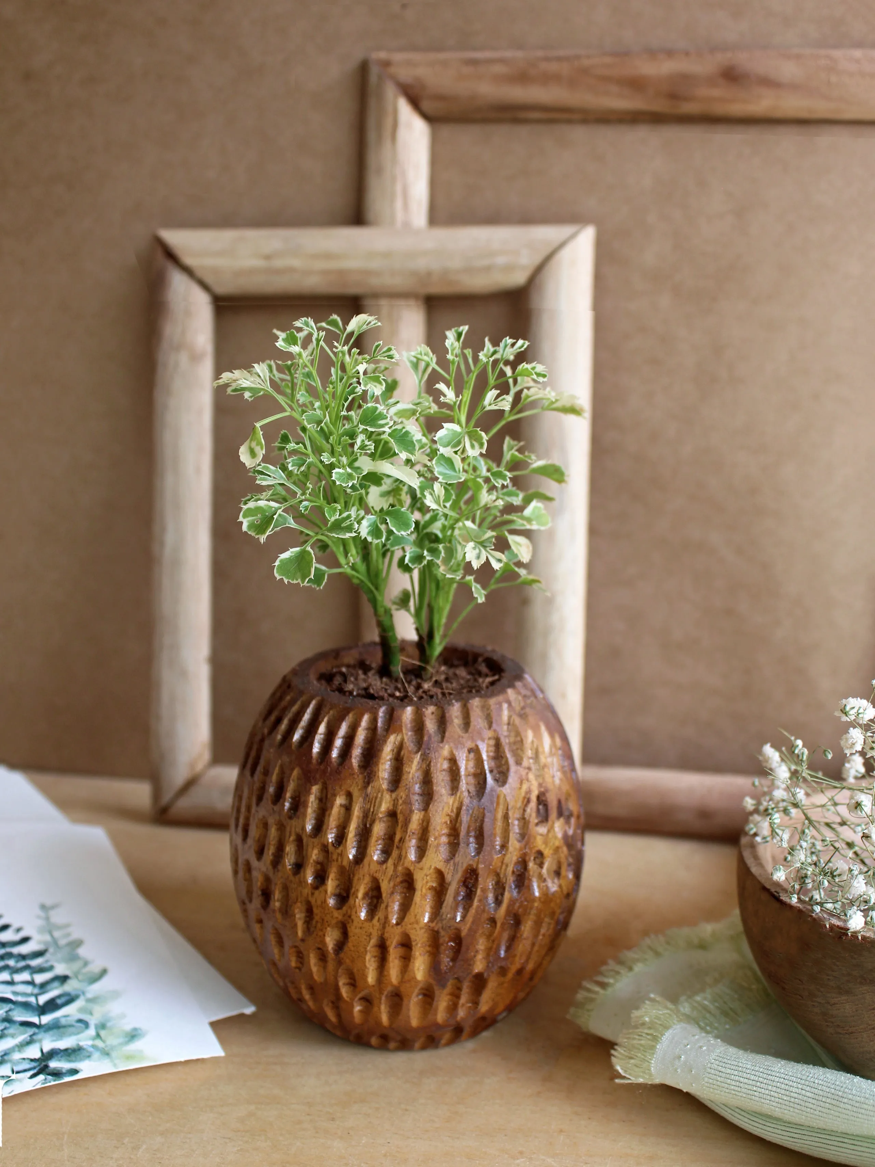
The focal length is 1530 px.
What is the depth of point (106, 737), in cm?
66.9
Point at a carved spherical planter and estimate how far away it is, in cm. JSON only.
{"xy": [406, 852], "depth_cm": 45.4}
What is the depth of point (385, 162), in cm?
59.8
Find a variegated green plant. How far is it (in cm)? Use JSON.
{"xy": [398, 469], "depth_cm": 44.8}
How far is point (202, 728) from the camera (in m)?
0.636
